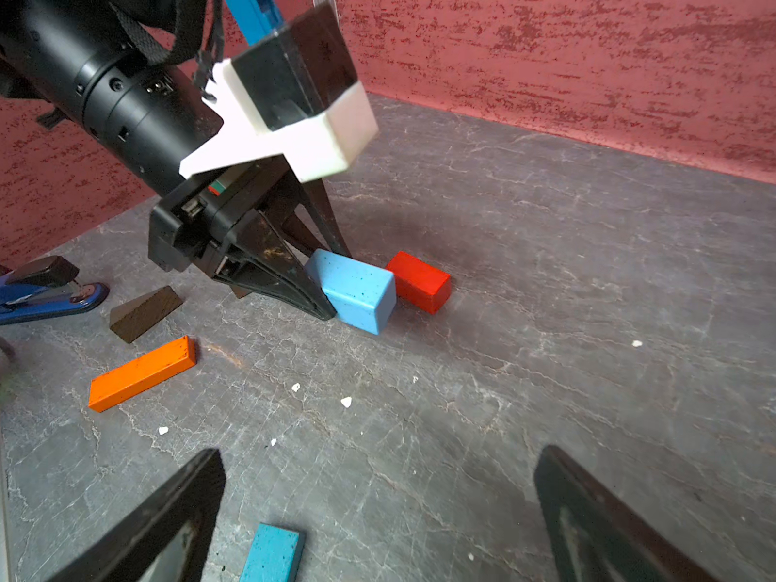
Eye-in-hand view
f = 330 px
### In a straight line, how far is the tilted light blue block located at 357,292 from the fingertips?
10.9 cm

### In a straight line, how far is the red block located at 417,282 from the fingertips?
21.9 cm

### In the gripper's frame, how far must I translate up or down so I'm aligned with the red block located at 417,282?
4.6 cm down

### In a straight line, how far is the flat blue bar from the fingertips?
16.0 cm

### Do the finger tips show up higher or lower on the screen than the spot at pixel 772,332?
lower

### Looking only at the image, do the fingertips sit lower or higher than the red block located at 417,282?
lower

